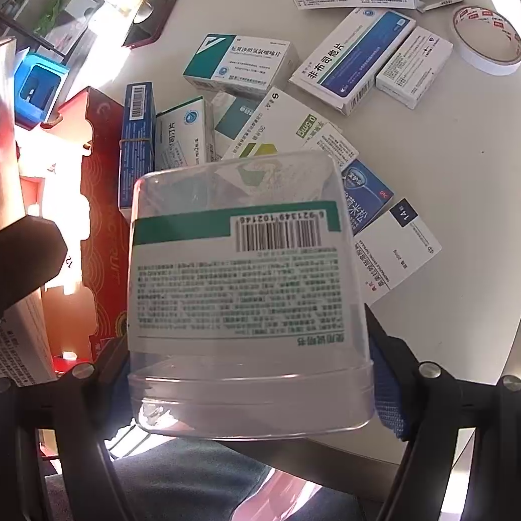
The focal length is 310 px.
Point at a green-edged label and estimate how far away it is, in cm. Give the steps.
Position in the image: (242, 279)
Endpoints: (233, 207), (246, 354)
Apparent span = √((246 - 233)² + (354 - 207)²) = 148 px
True span ≈ 4.7 cm
Depth = focal length · true span / apparent span = 310 · 4.7 / 148 = 9.8 cm
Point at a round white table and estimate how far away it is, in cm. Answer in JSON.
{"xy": [483, 168], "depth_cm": 22.5}
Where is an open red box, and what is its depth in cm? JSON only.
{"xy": [97, 188], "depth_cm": 29.0}
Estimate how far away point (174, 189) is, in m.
0.11
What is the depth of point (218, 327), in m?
0.09
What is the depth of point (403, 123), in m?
0.26
